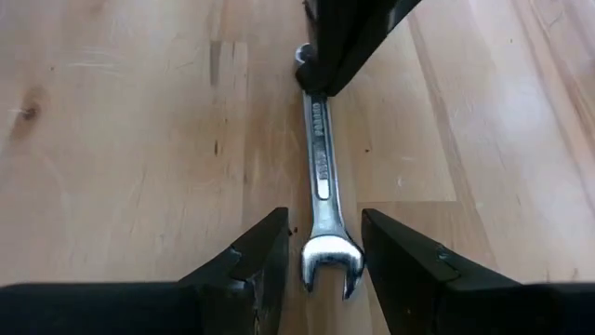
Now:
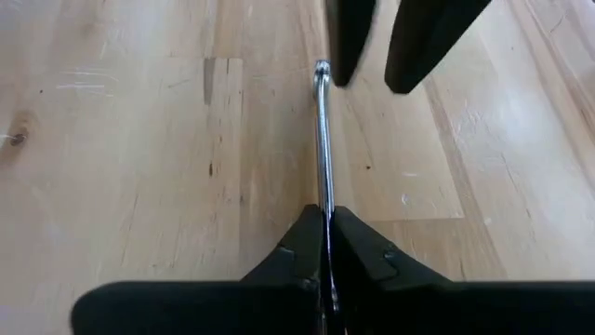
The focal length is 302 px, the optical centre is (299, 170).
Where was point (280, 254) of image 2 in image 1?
on the gripper
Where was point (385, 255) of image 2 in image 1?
on the gripper
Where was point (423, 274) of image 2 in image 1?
on the gripper
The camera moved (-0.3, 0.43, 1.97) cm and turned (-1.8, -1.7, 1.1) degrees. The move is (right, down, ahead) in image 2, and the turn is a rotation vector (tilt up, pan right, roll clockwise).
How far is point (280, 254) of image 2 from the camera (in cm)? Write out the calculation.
Match in image 1: it moves with the camera, so can't triangulate
Depth by eye ≈ 7.0 cm
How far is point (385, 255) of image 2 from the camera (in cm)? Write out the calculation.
Match in image 1: it moves with the camera, so can't triangulate
Depth by eye ≈ 6.9 cm
